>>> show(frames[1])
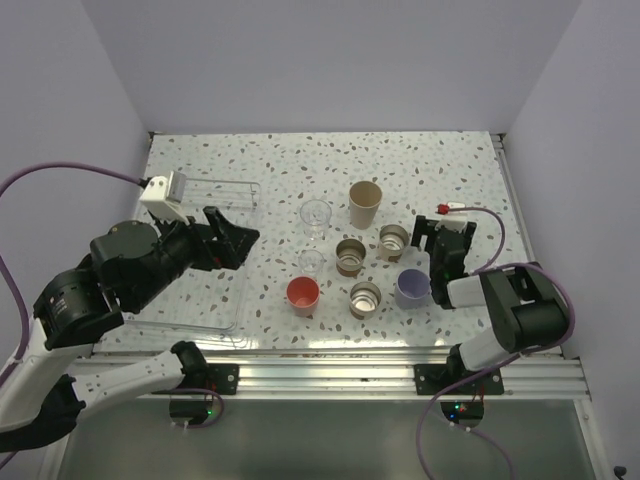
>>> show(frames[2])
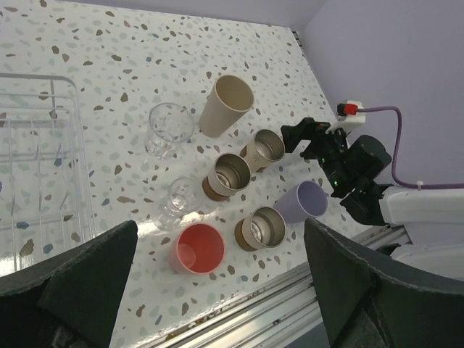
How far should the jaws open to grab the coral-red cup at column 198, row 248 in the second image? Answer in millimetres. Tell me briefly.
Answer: Something like 83 mm.
